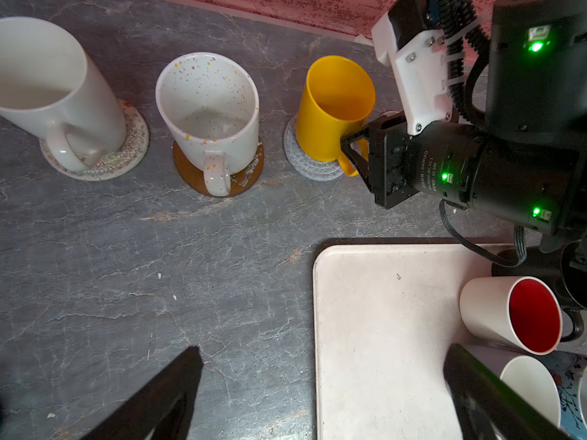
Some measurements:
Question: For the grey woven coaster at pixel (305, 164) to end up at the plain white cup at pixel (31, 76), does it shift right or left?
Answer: left

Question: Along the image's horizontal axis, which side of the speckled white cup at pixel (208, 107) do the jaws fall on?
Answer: right

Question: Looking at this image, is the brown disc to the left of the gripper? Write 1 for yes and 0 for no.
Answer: 1

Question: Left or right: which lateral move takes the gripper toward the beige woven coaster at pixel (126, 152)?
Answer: left

